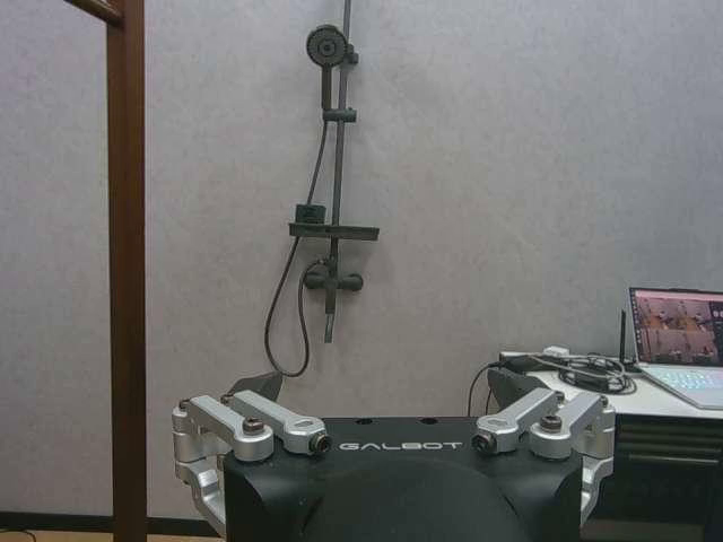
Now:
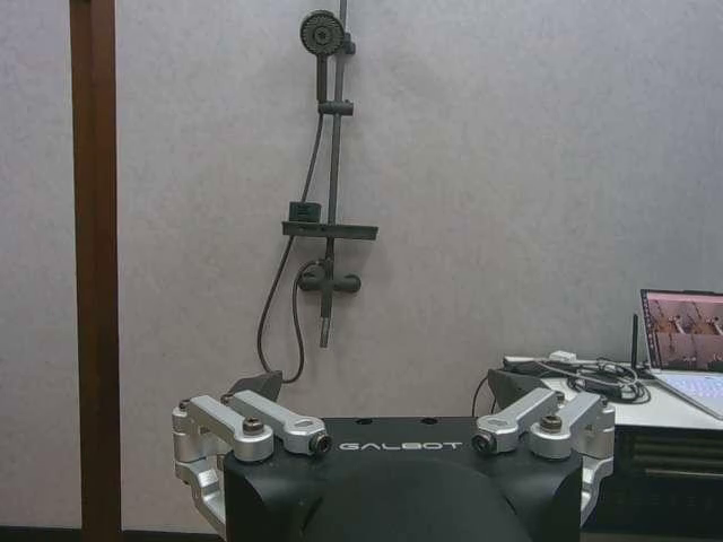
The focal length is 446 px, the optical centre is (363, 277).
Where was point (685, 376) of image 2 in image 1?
[670, 369]
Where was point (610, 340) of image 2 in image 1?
[600, 335]
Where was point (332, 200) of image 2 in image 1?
[336, 202]
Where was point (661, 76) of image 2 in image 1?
[649, 84]
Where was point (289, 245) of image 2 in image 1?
[295, 246]
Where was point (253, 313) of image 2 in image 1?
[261, 310]
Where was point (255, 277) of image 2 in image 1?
[263, 275]
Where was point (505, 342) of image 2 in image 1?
[501, 338]
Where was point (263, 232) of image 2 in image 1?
[270, 232]
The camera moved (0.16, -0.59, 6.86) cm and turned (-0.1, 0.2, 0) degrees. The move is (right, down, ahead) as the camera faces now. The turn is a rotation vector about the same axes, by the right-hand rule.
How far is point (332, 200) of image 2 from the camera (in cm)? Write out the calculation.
Match in image 1: (336, 202)
Lens distortion: small
Without the rotation = (336, 202) rotated by (0.1, -0.2, 0) degrees = (334, 201)
Parallax in x = 334 - 332 = 2 px, too small to triangulate
Depth by eye ~ 130.6 cm
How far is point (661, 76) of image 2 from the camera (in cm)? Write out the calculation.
Match in image 1: (649, 84)
Lens distortion: small
Without the rotation = (649, 84) rotated by (0.1, -0.2, 0) degrees = (647, 84)
Parallax in x = 647 - 661 = -14 px
Pixels from centre = 647 - 363 = 284 px
Depth = (focal length * move right - pixels from centre * move ahead) / parallax = (446 * 0.16 - 284 * 6.86) / (-14) = (71.36 - 1948.24) / (-14) = -1876.88 / (-14) = 134.1 cm
